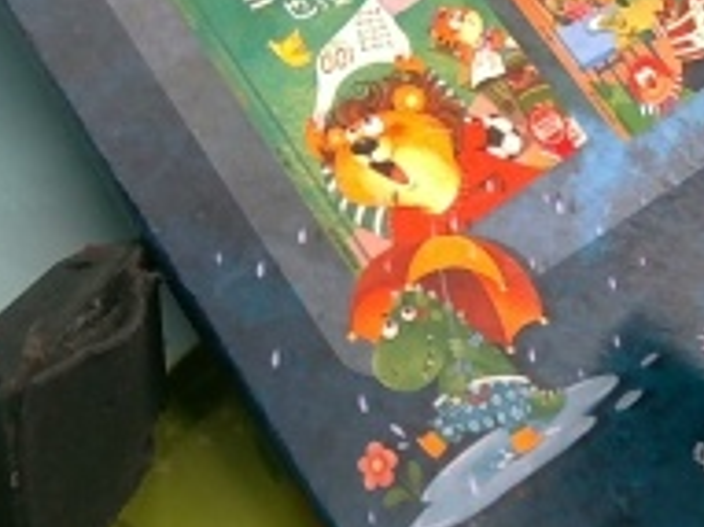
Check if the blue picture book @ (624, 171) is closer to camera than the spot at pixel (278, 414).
no

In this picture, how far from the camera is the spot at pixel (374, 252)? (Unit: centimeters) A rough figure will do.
10 centimeters

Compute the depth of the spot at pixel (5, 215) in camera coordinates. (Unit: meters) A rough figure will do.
0.12 meters

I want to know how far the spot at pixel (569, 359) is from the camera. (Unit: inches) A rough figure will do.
4 inches

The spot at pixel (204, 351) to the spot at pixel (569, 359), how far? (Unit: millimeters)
45 millimeters

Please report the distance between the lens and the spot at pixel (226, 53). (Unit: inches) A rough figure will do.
4 inches

